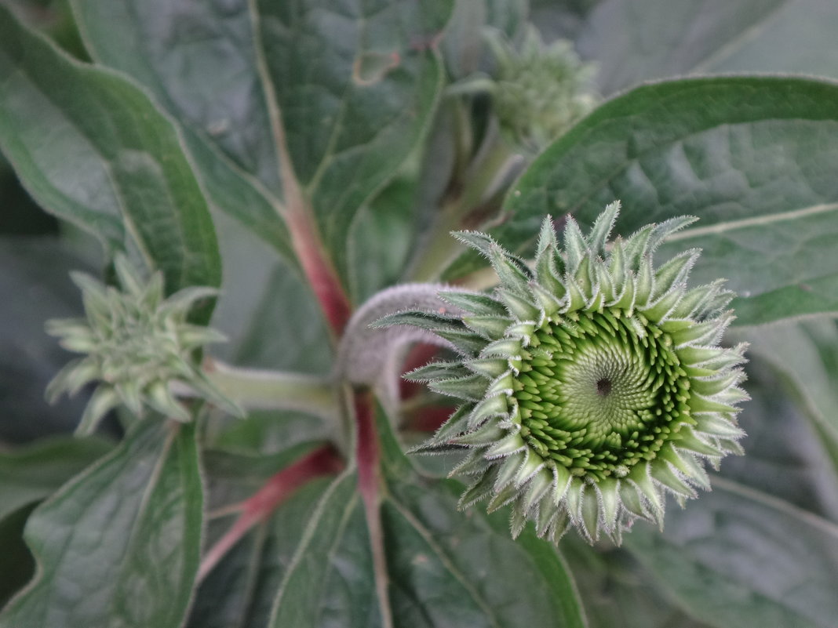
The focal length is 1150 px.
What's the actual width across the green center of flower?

2.1 cm

